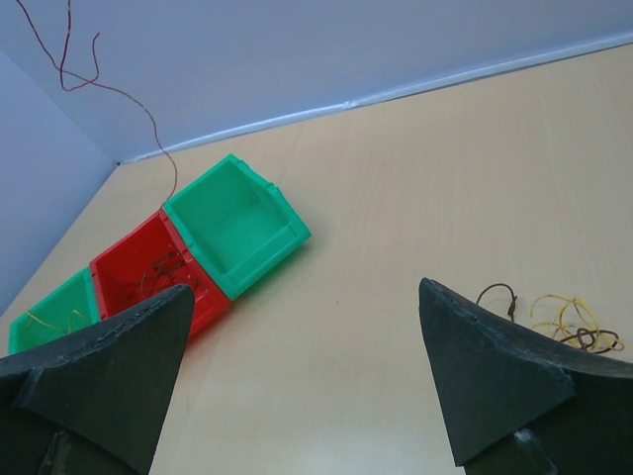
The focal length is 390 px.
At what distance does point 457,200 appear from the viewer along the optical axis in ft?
1.426

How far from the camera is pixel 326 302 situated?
418mm

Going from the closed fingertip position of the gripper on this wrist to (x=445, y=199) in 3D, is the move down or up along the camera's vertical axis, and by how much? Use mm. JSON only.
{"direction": "up", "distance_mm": 66}

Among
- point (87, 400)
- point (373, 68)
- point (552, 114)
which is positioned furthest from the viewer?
point (373, 68)

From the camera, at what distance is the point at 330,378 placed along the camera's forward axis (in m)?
0.360

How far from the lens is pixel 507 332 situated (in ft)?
0.300

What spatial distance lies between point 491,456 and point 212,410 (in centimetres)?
35.5

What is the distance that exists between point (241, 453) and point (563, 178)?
1.350 ft

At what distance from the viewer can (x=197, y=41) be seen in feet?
2.173

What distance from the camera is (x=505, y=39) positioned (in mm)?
539

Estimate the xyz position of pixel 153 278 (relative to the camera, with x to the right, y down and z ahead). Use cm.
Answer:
(-23.1, 5.3, 54.8)

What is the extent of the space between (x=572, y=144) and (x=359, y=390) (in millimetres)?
344

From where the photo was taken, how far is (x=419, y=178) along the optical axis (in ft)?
1.577

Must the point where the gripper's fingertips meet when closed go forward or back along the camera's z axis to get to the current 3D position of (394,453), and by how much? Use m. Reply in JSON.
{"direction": "forward", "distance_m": 0.151}

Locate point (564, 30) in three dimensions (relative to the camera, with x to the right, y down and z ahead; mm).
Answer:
(327, -280, 513)

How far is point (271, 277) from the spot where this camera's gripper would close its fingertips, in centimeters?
33.1

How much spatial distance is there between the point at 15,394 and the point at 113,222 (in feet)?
2.490

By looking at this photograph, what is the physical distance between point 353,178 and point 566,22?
1.126 feet

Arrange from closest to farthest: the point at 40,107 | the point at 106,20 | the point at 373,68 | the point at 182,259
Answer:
the point at 182,259, the point at 373,68, the point at 106,20, the point at 40,107

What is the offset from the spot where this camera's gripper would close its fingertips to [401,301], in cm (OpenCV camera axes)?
(8.6, 4.0, 23.4)

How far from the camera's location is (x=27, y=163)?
783 millimetres

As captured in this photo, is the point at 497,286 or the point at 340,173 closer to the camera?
the point at 497,286

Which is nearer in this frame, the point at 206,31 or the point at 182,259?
the point at 182,259

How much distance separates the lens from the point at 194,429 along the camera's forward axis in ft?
1.256

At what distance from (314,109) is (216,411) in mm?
525

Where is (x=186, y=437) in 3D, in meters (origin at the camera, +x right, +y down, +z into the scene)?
(-0.129, 0.194, 0.381)

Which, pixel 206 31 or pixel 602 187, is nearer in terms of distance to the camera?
pixel 602 187
